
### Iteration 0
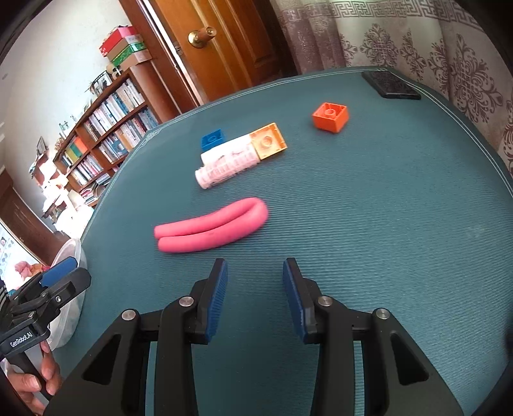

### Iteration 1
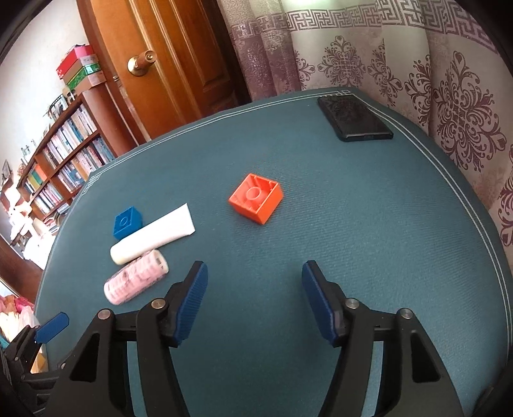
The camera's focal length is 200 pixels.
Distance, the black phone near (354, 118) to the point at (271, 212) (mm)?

197 millimeters

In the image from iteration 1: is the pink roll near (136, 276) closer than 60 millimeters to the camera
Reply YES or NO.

NO

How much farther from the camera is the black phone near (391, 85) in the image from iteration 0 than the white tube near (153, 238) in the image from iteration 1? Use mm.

55 millimeters

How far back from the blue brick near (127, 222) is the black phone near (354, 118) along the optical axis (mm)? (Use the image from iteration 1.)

34 millimeters

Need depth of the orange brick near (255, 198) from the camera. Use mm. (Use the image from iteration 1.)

156 millimeters

